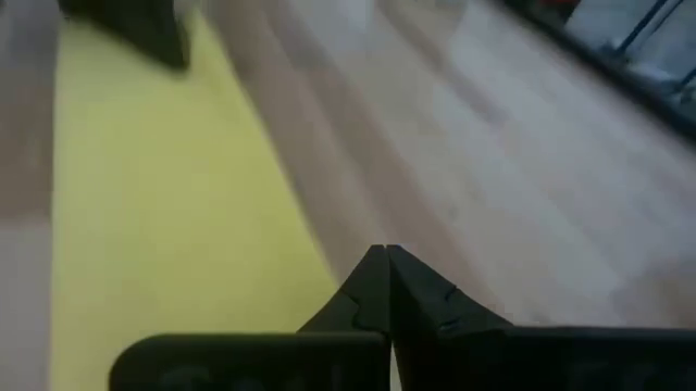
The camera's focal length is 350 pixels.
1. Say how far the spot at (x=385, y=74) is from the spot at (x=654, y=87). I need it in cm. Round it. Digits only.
30
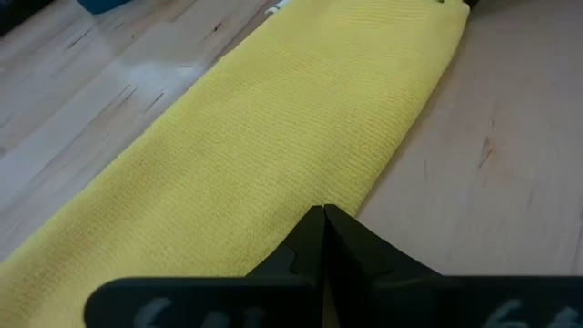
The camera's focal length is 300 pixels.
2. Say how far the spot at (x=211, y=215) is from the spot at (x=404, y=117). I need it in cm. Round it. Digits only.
9
